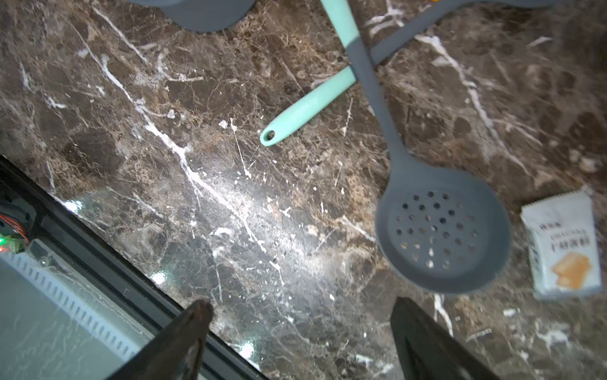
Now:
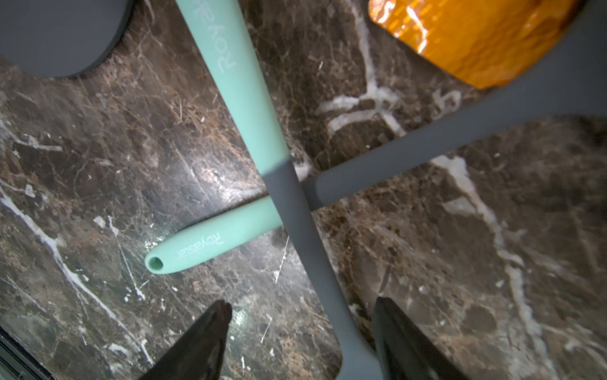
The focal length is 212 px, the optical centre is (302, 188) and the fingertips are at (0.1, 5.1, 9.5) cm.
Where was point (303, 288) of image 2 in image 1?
[361, 134]
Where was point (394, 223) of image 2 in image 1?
[409, 78]
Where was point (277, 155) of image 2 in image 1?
[354, 33]
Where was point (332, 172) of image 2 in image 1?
[378, 45]
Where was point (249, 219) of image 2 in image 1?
[335, 83]
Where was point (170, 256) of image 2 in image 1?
[281, 125]
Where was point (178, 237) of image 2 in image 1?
[286, 110]
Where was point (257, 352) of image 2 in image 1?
[332, 194]
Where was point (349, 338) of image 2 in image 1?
[400, 152]
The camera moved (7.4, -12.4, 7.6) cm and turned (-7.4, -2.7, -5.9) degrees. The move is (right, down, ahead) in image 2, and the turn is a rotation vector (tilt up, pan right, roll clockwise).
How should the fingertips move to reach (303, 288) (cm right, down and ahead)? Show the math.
Match in image 1: (361, 134)
Lens distortion: small
With the camera's turn undone = (361, 134) rotated by (7.4, 2.7, 5.9) degrees = (382, 110)
Disparity in y = 110 - 288 = -178 px
Pixels from centre = 110 - 188 = -78 px
Depth = (focal length * move down - pixels from centre * move ahead) / disparity = (212 * (-12.4) - (-78) * 7.6) / (-178) = (-2628.8 - (-592.8)) / (-178) = -2036 / (-178) = 11.4 cm
Right of the camera ≈ 0.0 cm
Down from the camera ≈ 5.0 cm
From the fingertips = (right, down, depth) - fingertips = (0.0, 5.0, 11.4) - (0.1, 5.1, 9.5) = (-0.1, -0.1, 1.9) cm
Between the fingers? no
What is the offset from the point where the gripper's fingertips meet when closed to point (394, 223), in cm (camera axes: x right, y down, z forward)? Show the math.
Match in image 1: (409, 78)
Lens distortion: small, but non-square pixels can throw off triangulation
Estimated depth ≈ 10.3 cm
Right of the camera = (x - centre x) * depth / focal length = (394 - 302) * 10.3 / 212 = 4.5 cm
Down from the camera = (y - centre y) * depth / focal length = (223 - 188) * 10.3 / 212 = 1.7 cm
From the fingertips = (right, down, depth) - fingertips = (4.5, 1.7, 10.3) - (0.1, 5.1, 9.5) = (4.4, -3.4, 0.8) cm
Between the fingers? no
